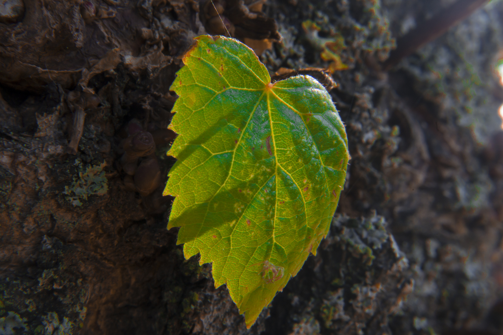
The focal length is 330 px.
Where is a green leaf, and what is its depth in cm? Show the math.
Pixel: (252, 168)
Edges: (238, 42), (254, 321)
Apparent size = √((254 - 238)² + (321 - 42)²) = 279 px
True size ≈ 5.7 cm
Depth = focal length · true size / apparent size = 330 · 5.7 / 279 = 6.7 cm
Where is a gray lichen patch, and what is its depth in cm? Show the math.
Pixel: (87, 183)
Edges: (68, 200), (106, 164)
Apparent size = √((106 - 68)² + (200 - 164)²) = 52 px
True size ≈ 1.1 cm
Depth = focal length · true size / apparent size = 330 · 1.1 / 52 = 7.0 cm
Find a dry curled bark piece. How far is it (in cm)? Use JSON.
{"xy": [76, 130], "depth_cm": 6.8}
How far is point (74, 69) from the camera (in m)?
0.069
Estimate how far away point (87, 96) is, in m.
0.070
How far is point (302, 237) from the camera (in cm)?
7.1
